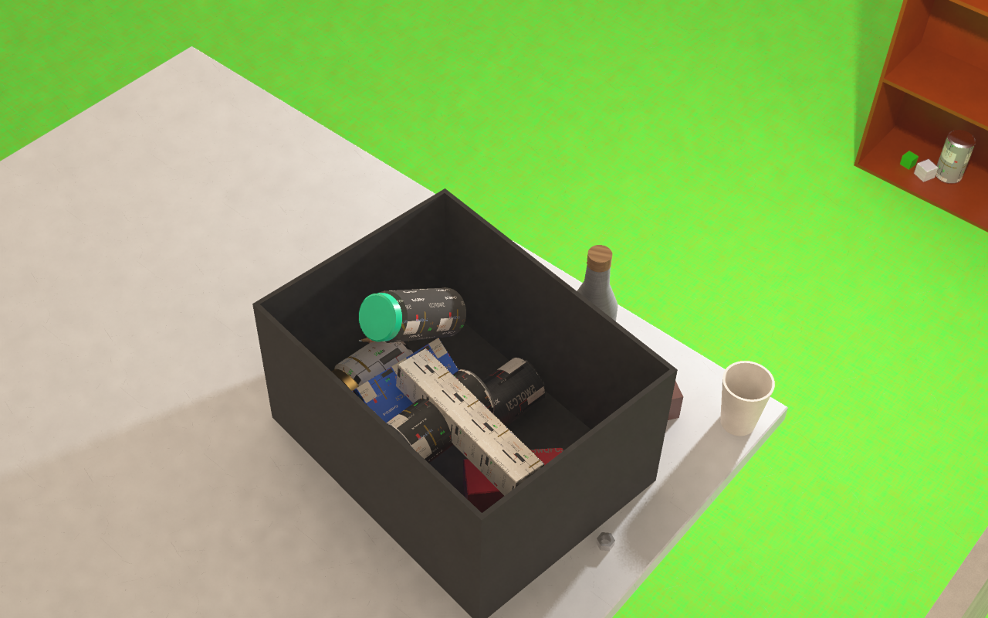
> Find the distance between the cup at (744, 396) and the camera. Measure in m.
1.71 m.
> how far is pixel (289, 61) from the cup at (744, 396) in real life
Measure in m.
2.14 m.
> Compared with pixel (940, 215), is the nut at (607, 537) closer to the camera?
Yes.
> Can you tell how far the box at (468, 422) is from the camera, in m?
1.47 m.
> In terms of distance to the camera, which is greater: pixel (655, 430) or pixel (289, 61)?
Pixel (289, 61).
